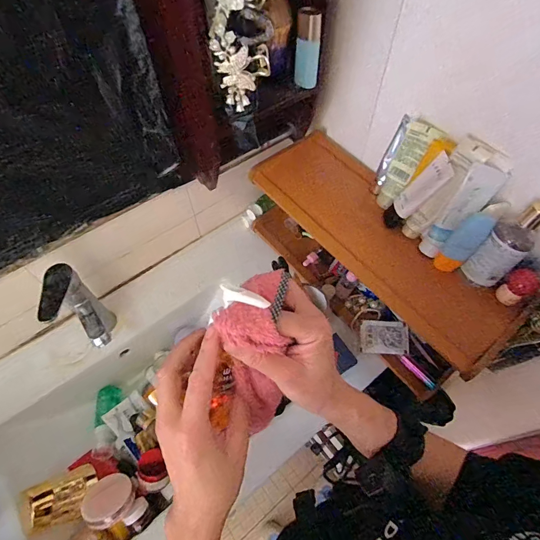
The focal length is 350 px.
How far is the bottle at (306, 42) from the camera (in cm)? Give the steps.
Edges: (310, 6), (305, 89)
Physical span ≈ 12.5 cm
Apparent span = √((310 − 305)² + (89 − 6)²) = 83 px
Depth = focal length × physical span ÷ apparent span = 350 × 12.5 ÷ 83 = 52.7 cm
